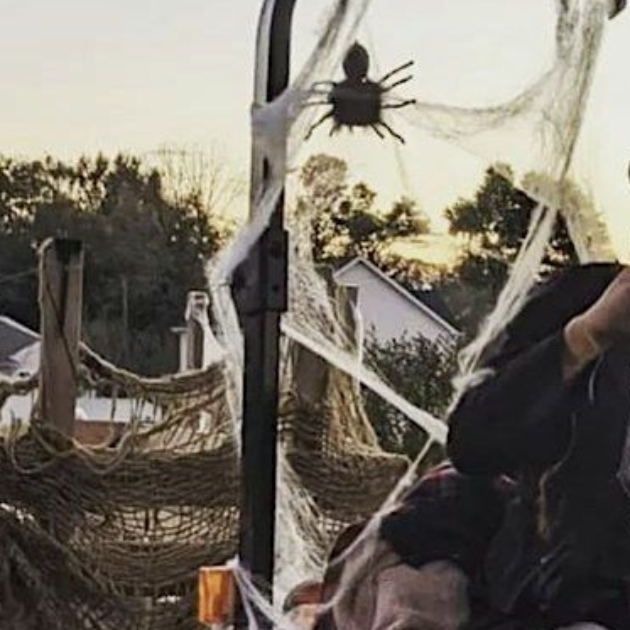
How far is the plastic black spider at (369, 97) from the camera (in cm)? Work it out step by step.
Endpoints: (313, 103), (414, 103)
Physical size: about 15.2 cm
Size in pixels = 414 - 313 = 101 px
Focal length: about 1850 px
Depth = focal length * physical size / size in pixels = 1850 * 15.2 / 101 = 278.4 cm
